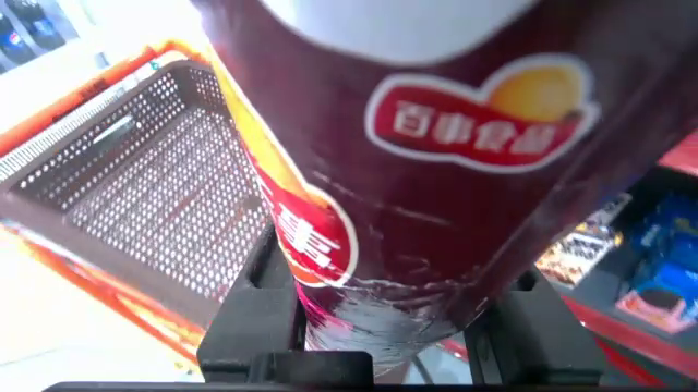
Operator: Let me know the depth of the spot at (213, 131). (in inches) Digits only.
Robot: 24.2
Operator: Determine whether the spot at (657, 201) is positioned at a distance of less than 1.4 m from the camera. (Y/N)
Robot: Y.
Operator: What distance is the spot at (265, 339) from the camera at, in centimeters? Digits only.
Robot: 7.3
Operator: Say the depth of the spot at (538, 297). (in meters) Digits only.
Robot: 0.083
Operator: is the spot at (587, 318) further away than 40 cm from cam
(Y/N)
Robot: Y.
